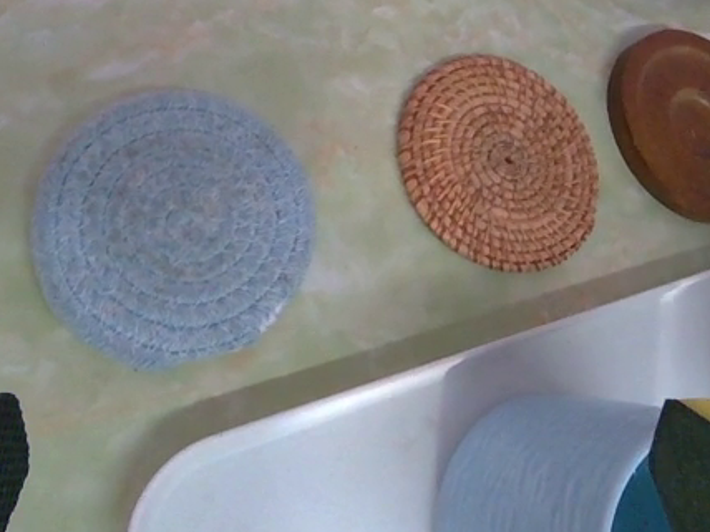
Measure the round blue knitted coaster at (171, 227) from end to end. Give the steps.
Physical size ≈ 10.3 cm
Opposite edges: (46, 167), (294, 291)
Size in pixels = √((294 - 46)² + (291 - 167)²) = 277 px
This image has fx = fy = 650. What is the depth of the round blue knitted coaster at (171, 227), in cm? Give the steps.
Depth = focal length × physical size / size in pixels = 650 × 10.3 / 277 = 24.2 cm
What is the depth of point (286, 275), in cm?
25.4
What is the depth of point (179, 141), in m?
0.256
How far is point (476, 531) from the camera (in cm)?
22.2
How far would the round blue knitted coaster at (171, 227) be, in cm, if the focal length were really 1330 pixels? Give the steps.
Depth = focal length × physical size / size in pixels = 1330 × 10.3 / 277 = 49.5 cm
